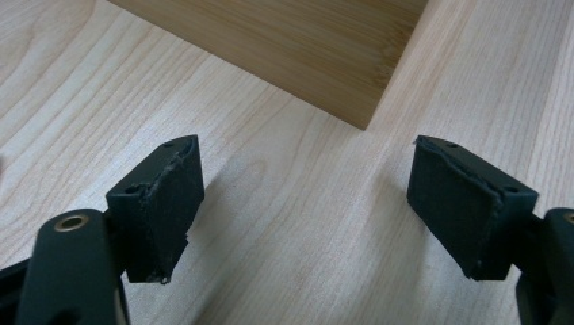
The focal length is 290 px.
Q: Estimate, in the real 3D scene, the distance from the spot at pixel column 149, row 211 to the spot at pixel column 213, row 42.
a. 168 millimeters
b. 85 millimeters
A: b.
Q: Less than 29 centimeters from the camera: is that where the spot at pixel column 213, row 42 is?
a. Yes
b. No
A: a.
